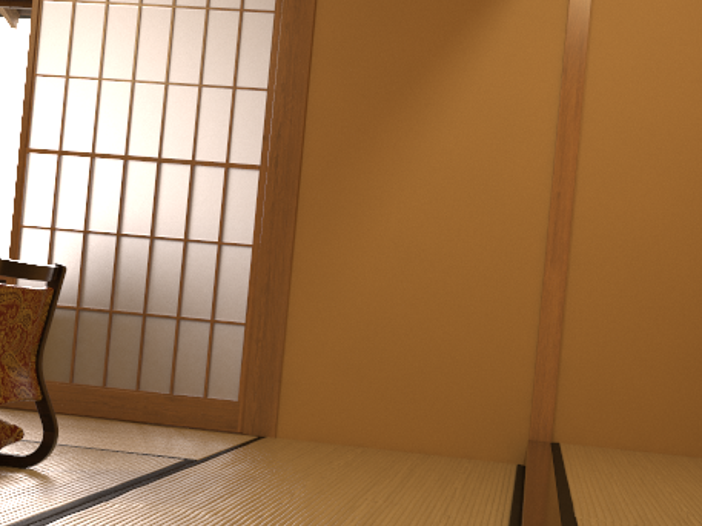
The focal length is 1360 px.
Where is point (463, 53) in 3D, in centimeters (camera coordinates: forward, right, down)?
(502, 41, -76)

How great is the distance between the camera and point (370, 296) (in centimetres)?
502

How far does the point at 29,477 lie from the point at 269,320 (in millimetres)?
1765

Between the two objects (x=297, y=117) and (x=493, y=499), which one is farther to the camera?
(x=297, y=117)

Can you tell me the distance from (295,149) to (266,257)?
16.3 inches

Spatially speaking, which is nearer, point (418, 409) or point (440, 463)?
point (440, 463)

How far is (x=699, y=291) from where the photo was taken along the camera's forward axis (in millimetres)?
4866

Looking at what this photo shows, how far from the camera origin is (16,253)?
5232mm

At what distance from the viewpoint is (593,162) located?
194 inches

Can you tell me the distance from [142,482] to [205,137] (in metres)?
6.53

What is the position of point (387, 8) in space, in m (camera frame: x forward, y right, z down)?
(5.06, 0.13, -0.94)

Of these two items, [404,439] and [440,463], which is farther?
[404,439]

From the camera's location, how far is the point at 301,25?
509 centimetres

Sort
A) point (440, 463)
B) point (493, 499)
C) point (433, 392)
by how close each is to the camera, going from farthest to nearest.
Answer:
point (433, 392) → point (440, 463) → point (493, 499)

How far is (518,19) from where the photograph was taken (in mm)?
4996

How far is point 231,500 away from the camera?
3.33 meters

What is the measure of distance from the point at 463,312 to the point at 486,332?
0.36 feet

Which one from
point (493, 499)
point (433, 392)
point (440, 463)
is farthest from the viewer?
point (433, 392)

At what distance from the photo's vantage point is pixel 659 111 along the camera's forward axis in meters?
4.91

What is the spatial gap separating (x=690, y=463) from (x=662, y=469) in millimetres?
340

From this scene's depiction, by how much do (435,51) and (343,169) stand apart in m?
0.55

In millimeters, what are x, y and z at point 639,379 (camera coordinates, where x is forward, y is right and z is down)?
(4877, 1023, 413)

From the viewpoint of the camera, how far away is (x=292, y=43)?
16.7 feet
